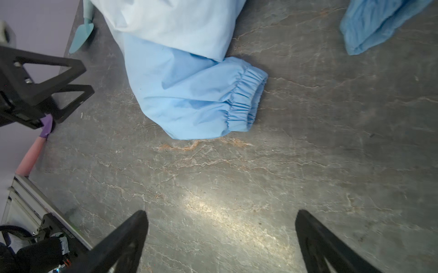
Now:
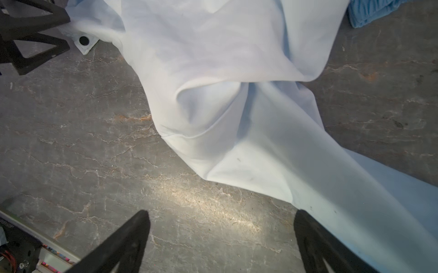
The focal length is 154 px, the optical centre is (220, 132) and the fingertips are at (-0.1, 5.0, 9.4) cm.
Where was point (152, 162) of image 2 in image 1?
[194, 192]
